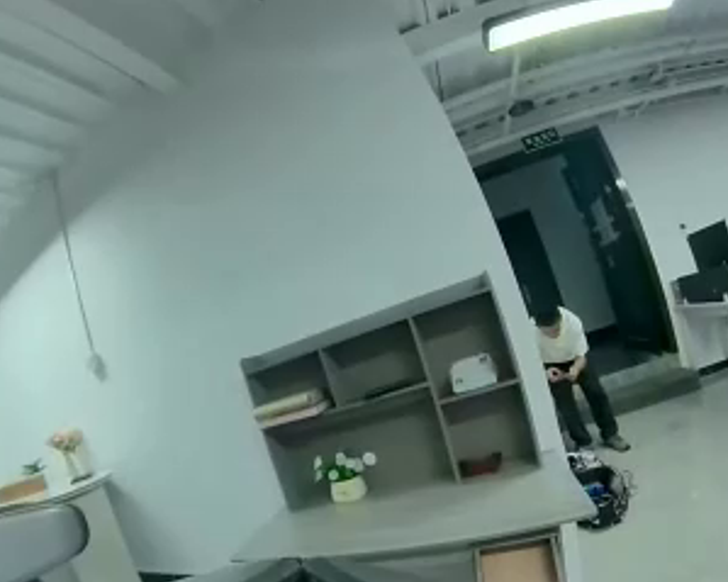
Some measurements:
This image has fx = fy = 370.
### Where along the depth axis is the tan panel at <522, 580>, counting from the camera?
Roughly 0.66 m.

### does the camera sit more than 0.46 m from the desk at <429, 522>
yes

### From the camera, how far is the point at <266, 291>?
Estimated at 1.36 m.

### Find the depth of the point at <534, 359>.
Depth: 1.13 m.

### Along the viewing direction, how far away is the point at <614, 371>?
Looks like 3.53 m.

### What distance is the point at <86, 298> from the camera at?
Somewhere near 1.63 m.

### How far does the point at <62, 468> lie from the point of view of this shot?
It's about 1.47 m away.

### the depth at the point at <570, 135>?
About 3.91 m.

